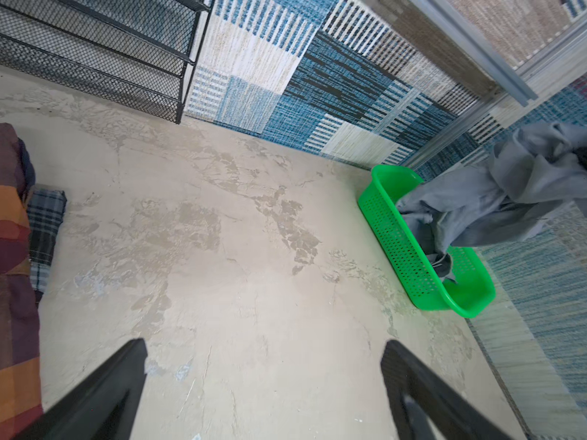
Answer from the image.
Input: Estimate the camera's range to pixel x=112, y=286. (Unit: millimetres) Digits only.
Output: 290
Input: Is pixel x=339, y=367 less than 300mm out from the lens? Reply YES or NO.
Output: NO
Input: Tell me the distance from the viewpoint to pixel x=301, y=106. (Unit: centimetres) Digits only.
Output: 61.8
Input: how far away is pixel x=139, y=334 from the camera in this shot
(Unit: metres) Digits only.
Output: 0.283
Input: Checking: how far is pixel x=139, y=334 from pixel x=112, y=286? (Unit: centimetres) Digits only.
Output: 6.7
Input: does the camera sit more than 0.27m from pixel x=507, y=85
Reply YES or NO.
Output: YES
